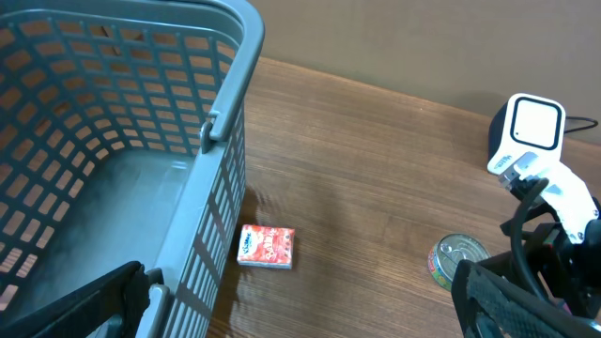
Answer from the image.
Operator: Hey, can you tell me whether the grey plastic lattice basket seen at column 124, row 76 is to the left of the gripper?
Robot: yep
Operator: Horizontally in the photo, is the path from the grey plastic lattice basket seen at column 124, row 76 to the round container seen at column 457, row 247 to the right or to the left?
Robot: right
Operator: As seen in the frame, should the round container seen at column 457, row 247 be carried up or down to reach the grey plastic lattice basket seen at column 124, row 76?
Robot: up
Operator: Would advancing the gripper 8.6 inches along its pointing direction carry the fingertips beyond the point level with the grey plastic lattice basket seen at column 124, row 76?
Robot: nope
